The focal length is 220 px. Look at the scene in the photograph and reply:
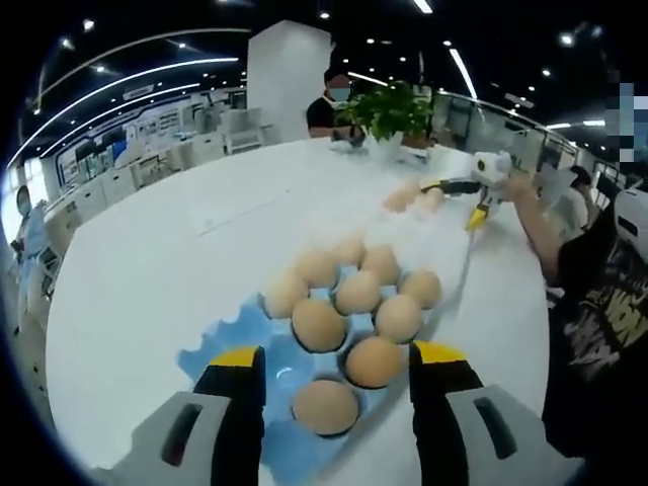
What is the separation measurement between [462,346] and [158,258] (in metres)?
0.464

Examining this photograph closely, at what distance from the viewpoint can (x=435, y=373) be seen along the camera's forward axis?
0.074 meters

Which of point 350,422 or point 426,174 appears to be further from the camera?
point 426,174

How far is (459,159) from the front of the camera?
109.4 centimetres

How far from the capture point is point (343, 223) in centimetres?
31.9

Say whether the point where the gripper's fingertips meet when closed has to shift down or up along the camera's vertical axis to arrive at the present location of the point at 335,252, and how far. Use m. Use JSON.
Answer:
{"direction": "up", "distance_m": 0.044}

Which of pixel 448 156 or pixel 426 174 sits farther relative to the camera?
pixel 448 156

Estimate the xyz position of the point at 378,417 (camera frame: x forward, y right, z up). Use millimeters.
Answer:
(137, 39, -145)

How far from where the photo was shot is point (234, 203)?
1.463ft

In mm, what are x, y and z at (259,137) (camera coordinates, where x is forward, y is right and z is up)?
(2495, -973, 1469)

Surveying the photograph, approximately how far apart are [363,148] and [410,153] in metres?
0.270

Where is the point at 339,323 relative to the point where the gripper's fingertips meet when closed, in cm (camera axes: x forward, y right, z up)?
(4.4, 0.9, -1.3)

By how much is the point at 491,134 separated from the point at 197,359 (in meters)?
6.329

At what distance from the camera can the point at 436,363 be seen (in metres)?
0.080

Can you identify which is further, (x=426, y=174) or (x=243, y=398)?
(x=426, y=174)

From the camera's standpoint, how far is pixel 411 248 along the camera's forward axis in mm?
275

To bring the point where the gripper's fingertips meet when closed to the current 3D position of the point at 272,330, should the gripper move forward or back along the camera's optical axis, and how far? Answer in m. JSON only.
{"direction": "forward", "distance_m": 0.041}

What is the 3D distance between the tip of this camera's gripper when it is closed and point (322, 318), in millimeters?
41

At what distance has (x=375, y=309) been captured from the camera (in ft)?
0.612

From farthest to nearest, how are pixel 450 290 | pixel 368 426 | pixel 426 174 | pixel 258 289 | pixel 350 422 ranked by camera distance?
pixel 426 174 → pixel 258 289 → pixel 450 290 → pixel 368 426 → pixel 350 422

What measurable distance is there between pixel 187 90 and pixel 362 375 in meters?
6.027

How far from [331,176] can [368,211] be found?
11.14 inches

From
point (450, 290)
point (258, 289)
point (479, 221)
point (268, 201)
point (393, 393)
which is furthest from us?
point (268, 201)

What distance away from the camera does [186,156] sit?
2.044m

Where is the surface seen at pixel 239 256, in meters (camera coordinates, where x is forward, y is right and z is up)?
(0.299, -0.138, -0.015)

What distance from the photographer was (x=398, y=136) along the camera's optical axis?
736 mm

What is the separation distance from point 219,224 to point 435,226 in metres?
0.393
